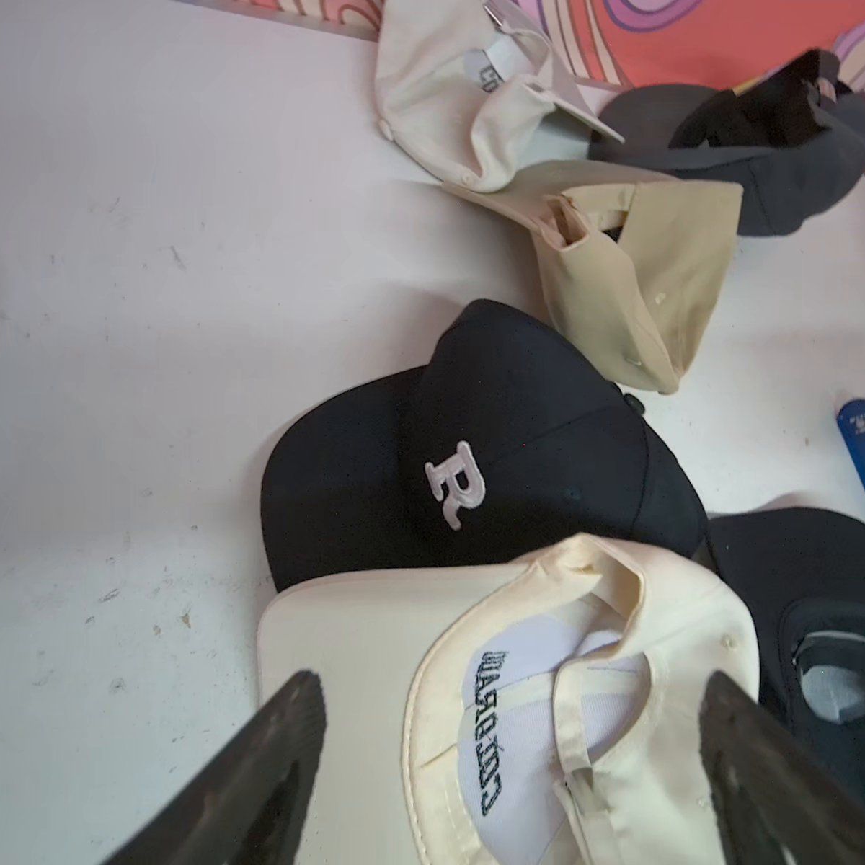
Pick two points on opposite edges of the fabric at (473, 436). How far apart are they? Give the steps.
Physical size ≈ 20.3 cm
Edge pixels: (272, 453), (644, 422)
Size in the image = √((644 − 272)² + (453 − 422)²) = 373 px
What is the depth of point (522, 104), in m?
0.334
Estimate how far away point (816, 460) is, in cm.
44.2
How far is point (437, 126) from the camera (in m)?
0.371
